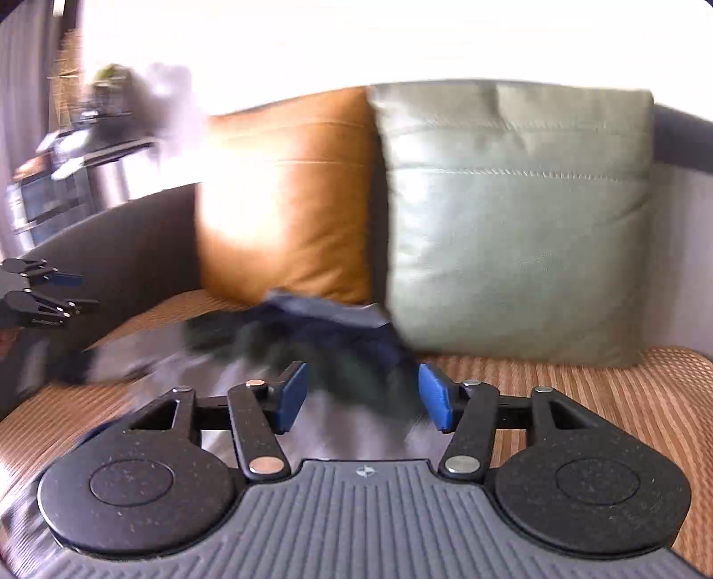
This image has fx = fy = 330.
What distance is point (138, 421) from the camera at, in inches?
Depth: 2.6 inches.

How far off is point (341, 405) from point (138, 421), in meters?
About 0.308 meters apart.

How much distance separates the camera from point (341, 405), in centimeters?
That's 36.0 centimeters.

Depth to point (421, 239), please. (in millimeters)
About 424 millimeters from the camera.

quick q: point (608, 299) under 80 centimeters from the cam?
Yes.

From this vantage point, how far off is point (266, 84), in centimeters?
I'd say 64.1 centimeters.

